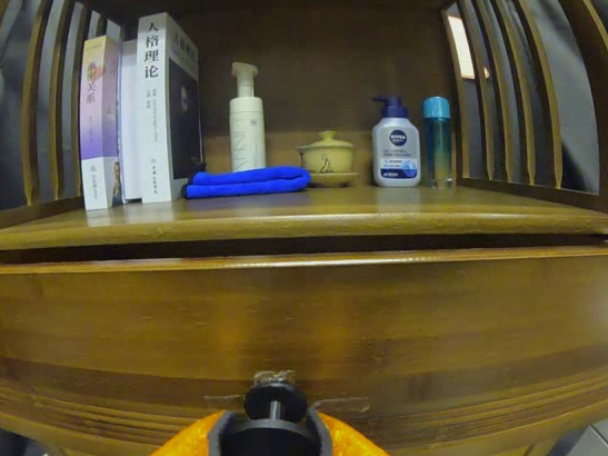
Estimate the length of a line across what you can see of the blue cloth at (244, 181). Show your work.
Physical span ≈ 13.4 cm
Opposite edges: (186, 186), (309, 177)
Apparent span = √((309 − 186)² + (186 − 177)²) = 123 px
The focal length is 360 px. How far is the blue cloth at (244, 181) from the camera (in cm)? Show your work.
Distance from the camera = focal length × physical span ÷ apparent span = 360 × 13.4 ÷ 123 = 39.2 cm
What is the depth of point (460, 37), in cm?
39.0
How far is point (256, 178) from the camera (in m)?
0.381
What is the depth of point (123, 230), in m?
0.212
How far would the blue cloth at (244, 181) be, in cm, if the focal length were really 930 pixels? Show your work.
Distance from the camera = focal length × physical span ÷ apparent span = 930 × 13.4 ÷ 123 = 101.3 cm
